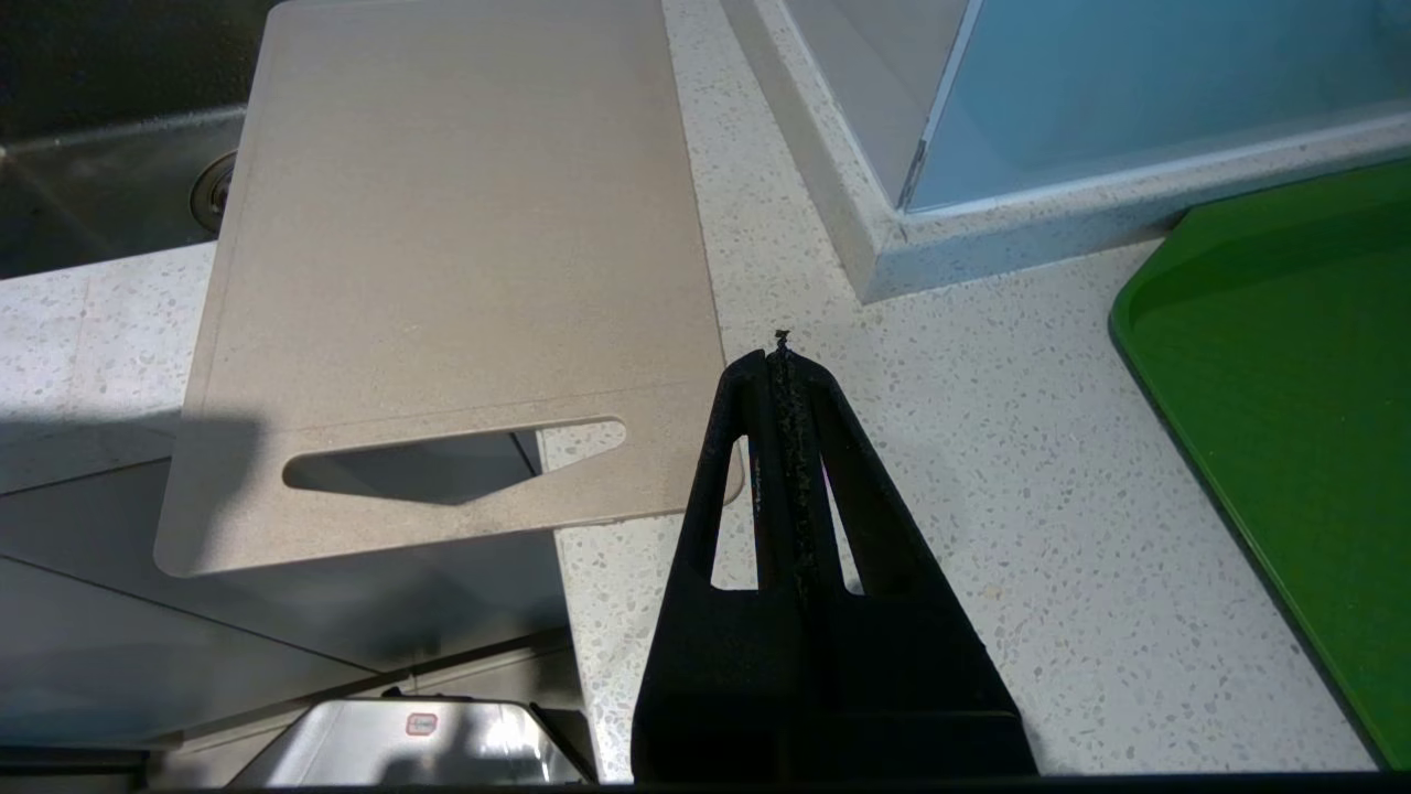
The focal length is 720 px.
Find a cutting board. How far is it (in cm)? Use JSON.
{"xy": [458, 293], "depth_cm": 35.4}
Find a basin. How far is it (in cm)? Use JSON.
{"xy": [125, 70], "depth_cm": 65.7}
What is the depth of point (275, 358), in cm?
33.7
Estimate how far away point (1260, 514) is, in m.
0.31
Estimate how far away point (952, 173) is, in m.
0.31
